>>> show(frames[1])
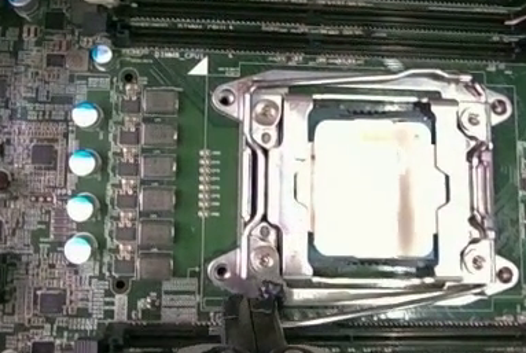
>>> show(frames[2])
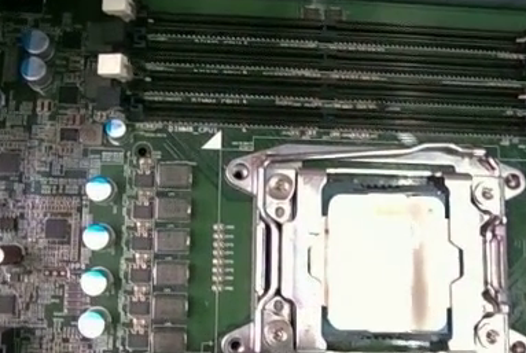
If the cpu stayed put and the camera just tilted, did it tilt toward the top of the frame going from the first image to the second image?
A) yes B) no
A) yes

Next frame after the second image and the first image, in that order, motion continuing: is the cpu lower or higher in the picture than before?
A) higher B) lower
A) higher

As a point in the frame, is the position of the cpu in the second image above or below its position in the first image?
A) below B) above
A) below

